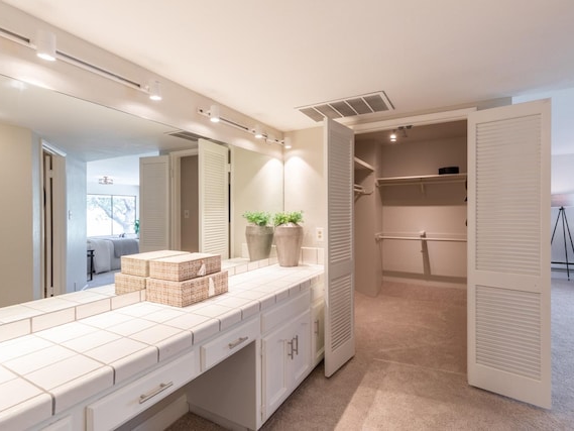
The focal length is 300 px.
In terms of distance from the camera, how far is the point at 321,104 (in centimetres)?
243

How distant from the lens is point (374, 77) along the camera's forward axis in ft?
6.45

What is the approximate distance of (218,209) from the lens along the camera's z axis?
2484mm

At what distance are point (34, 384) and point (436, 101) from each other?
2788mm

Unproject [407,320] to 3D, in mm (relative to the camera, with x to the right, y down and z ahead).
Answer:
(1409, 1231, 3517)

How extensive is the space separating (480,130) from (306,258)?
1778mm

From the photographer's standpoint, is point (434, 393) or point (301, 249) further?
point (301, 249)

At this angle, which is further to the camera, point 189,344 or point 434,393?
point 434,393

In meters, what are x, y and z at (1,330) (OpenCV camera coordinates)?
(-1.13, 0.46, 1.22)

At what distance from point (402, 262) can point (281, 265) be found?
8.78 feet

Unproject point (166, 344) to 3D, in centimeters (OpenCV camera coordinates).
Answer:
(-47, 51, 119)

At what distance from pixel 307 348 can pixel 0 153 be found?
2083mm

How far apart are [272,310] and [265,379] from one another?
386mm

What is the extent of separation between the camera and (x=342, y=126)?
249 centimetres

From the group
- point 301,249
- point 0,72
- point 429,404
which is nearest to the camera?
point 0,72

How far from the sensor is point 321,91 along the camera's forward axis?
219 cm

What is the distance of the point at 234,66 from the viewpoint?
1.83m

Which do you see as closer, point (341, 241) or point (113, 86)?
point (113, 86)

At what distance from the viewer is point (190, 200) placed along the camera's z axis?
220 cm

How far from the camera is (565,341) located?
2.94 metres

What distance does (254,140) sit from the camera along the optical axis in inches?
111

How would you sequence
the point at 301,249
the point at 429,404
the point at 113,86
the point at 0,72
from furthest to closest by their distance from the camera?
the point at 301,249 > the point at 429,404 > the point at 113,86 > the point at 0,72

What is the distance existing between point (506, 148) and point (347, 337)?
1874 mm
